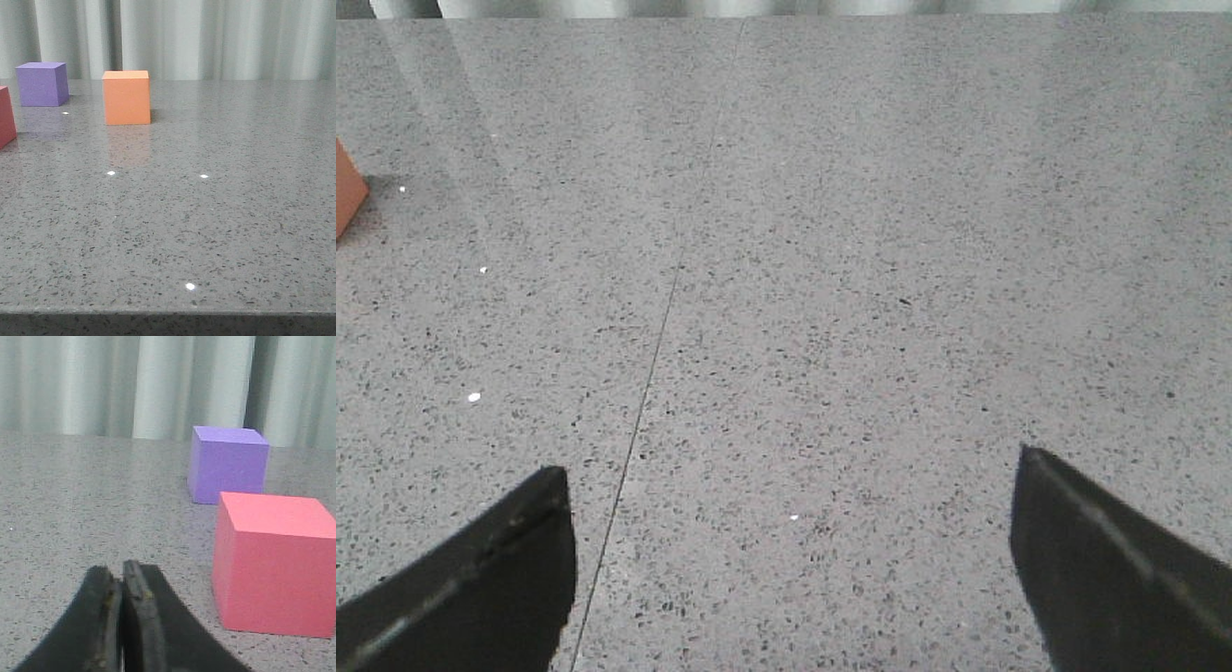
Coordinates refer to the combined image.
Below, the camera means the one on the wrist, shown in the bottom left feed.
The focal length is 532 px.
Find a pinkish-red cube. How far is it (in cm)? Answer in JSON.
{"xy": [278, 562], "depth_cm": 28.5}
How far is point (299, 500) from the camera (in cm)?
32.9
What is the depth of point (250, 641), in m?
0.290
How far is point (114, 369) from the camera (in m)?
0.737
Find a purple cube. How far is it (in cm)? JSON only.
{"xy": [226, 463], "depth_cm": 47.6}
